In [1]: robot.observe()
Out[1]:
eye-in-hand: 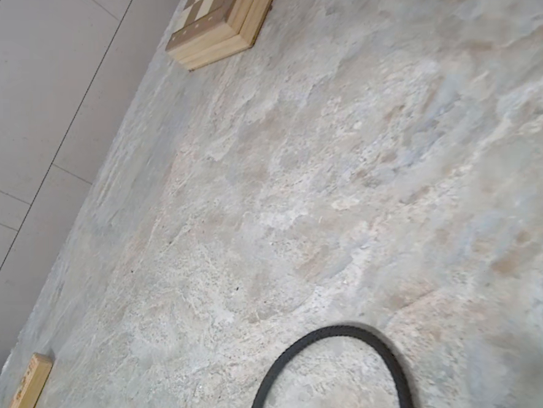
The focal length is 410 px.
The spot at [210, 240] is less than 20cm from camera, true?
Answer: No.
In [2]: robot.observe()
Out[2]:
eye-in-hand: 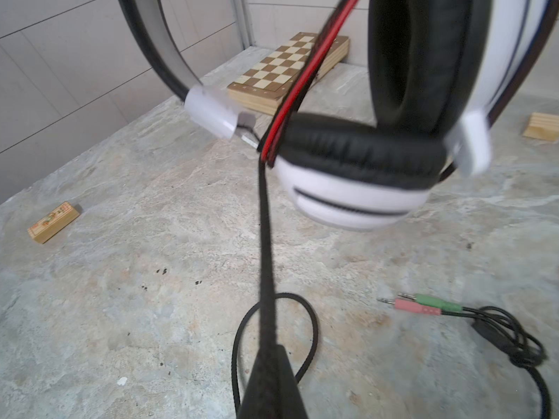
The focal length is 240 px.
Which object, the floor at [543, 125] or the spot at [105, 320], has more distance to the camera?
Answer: I think the floor at [543, 125].
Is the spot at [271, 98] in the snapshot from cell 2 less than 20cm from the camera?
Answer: No.
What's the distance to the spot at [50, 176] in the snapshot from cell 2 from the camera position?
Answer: Its depth is about 42.0cm.
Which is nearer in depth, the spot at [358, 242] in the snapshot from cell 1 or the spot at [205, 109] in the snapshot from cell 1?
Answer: The spot at [358, 242] in the snapshot from cell 1 is nearer the lens.
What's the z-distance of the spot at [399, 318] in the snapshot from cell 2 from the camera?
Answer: 20.6cm.
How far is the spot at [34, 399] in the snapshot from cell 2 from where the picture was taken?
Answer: About 20.3cm from the camera.
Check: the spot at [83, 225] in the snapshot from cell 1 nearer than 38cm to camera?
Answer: No.
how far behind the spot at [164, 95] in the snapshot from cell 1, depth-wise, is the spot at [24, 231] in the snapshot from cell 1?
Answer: Around 9.9cm deeper.
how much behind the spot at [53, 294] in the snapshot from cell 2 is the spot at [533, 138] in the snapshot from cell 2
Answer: The gap is 4.1cm.
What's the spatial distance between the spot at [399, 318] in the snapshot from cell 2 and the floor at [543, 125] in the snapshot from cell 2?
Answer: roughly 29.2cm
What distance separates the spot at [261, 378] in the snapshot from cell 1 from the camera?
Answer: The spot at [261, 378] in the snapshot from cell 1 sits about 20.1cm away.
